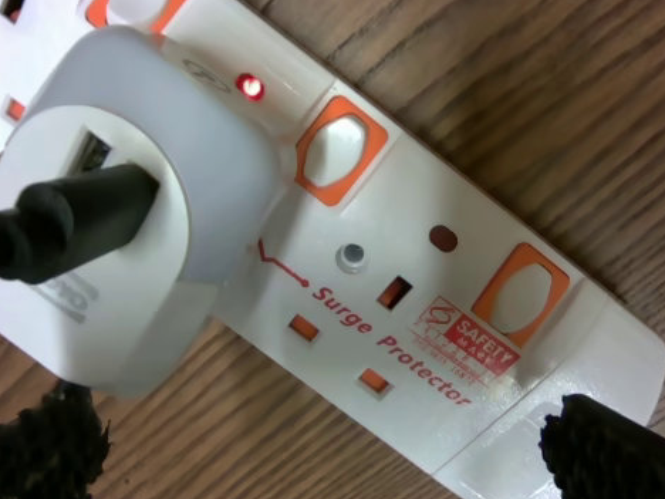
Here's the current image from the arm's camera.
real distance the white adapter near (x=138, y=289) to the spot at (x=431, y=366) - 7 cm
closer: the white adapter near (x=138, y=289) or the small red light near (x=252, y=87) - The white adapter
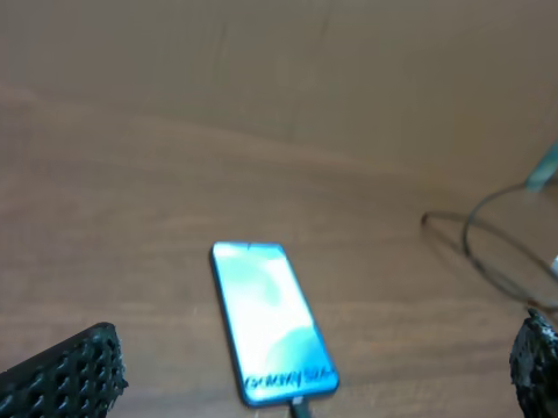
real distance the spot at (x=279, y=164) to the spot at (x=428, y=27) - 35 cm
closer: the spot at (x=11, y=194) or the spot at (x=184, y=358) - The spot at (x=184, y=358)
